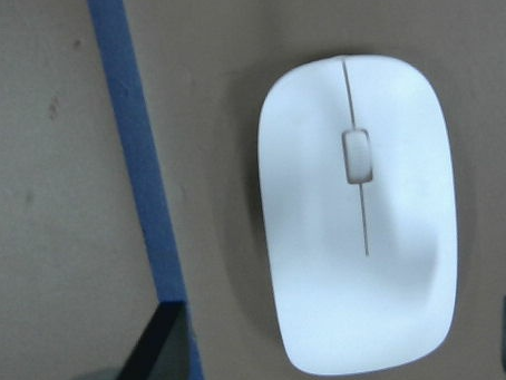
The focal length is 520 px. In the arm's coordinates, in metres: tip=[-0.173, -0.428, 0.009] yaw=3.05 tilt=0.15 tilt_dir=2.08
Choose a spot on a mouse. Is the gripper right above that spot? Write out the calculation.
Mouse: at (357, 182)
Where the gripper would land: (341, 310)
Error right in the picture: about 0.004 m
Error up in the picture: about 0.044 m
Picture right, in the arm's axes = (cos(yaw), sin(yaw)) = (cos(3.05), sin(3.05)) = (-0.996, 0.091)
Picture up, in the arm's axes = (-sin(yaw), cos(yaw)) = (-0.091, -0.996)
Move = error right * picture right + error up * picture up = 0.004 * (-0.996, 0.091) + 0.044 * (-0.091, -0.996) = (-0.008, -0.043) m
Target = tip + move = (-0.173, -0.428) + (-0.008, -0.043) = (-0.181, -0.471) m
Length of the move = sqrt((-0.008)^2 + (-0.043)^2) = 0.044 m
Lined up (within 0.02 m)? 0.044 >= 0.02, so no
